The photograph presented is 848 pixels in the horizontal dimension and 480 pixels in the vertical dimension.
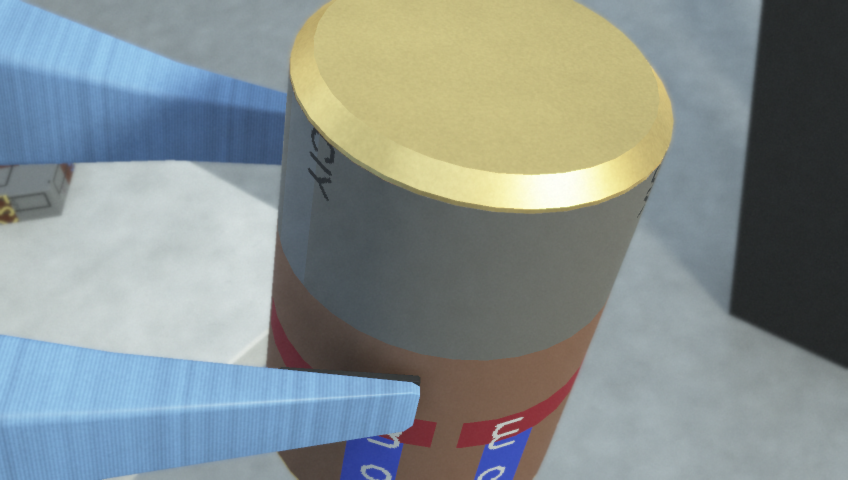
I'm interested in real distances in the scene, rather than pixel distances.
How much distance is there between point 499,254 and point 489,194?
13 mm

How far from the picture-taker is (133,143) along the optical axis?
25.7cm

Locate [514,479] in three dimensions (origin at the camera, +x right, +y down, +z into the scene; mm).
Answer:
(21, 55, 243)

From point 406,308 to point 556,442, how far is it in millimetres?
1484

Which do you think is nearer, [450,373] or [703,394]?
[450,373]

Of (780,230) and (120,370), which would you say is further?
(780,230)

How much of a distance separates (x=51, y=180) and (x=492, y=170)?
0.728 m

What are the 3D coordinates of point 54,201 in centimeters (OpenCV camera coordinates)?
(-29.3, -3.1, 83.3)

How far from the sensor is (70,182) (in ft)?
2.867

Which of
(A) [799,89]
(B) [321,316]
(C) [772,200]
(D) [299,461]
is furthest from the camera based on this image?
(C) [772,200]

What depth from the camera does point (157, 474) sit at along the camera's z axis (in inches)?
66.22

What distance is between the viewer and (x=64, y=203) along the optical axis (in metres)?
0.853

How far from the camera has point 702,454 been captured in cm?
158.2

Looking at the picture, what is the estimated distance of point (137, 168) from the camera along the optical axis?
0.878 m

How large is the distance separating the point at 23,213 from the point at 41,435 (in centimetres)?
70.8

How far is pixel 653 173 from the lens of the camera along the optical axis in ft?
0.623

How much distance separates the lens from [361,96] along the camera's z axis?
0.184m
